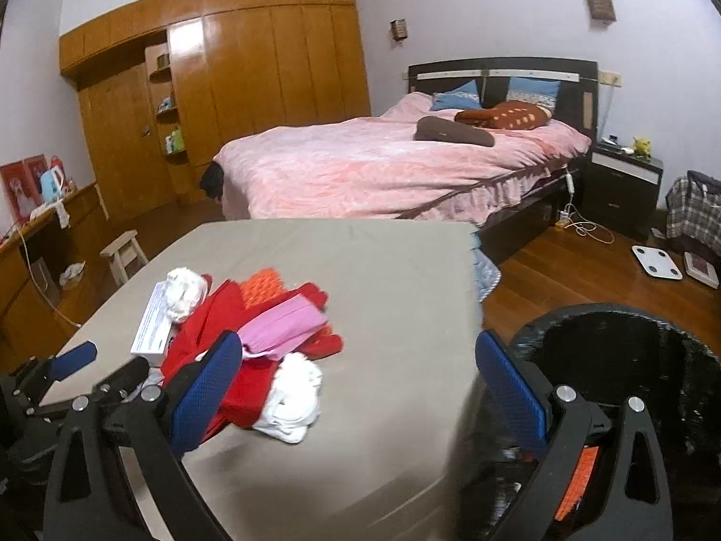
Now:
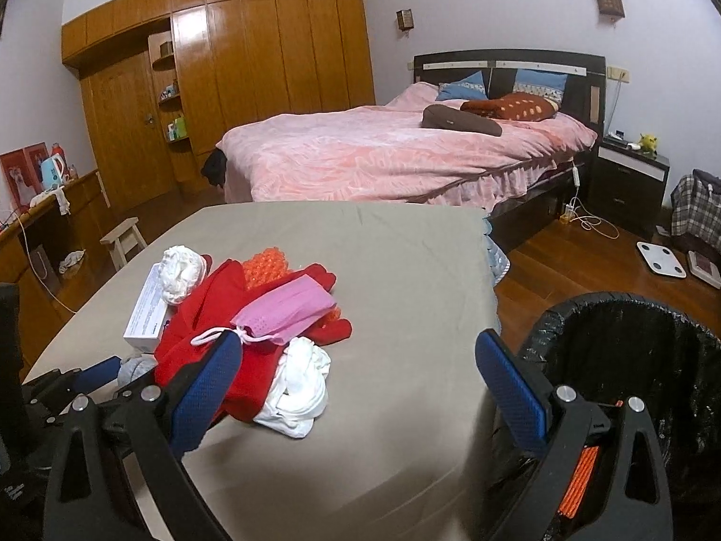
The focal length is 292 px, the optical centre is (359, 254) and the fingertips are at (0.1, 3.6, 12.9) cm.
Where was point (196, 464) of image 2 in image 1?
[199, 472]
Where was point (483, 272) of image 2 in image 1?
[467, 287]
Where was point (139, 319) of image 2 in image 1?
[144, 335]
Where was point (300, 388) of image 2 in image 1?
[294, 399]
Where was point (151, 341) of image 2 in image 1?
[157, 356]
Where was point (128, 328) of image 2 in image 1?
[135, 343]
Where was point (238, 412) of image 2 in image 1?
[238, 419]
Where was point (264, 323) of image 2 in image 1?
[261, 340]
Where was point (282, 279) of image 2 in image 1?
[278, 298]
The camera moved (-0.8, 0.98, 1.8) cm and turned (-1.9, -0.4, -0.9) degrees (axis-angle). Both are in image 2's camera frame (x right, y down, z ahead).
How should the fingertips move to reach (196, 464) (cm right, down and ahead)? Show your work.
Same point in image 1: (199, 472)
Lens distortion: too large to triangulate
Depth ≈ 13.9 cm
Right of the camera ≈ -11.4 cm
Down from the camera ≈ 14.7 cm
Offset = (right, down, depth) - fingertips = (-11.4, 14.7, 13.9) - (0.1, 3.6, 12.9) = (-11.5, 11.1, 1.0) cm
Between the fingers? no
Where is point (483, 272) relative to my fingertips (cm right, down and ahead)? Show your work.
Same point in image 1: (467, 287)
Lens distortion: too large to triangulate
Depth ≈ 30.3 cm
Right of the camera ≈ 13.8 cm
Down from the camera ≈ 2.1 cm
Offset = (right, down, depth) - fingertips = (13.8, 2.1, 30.3) - (0.1, 3.6, 12.9) = (13.7, -1.5, 17.4) cm
Between the fingers? no
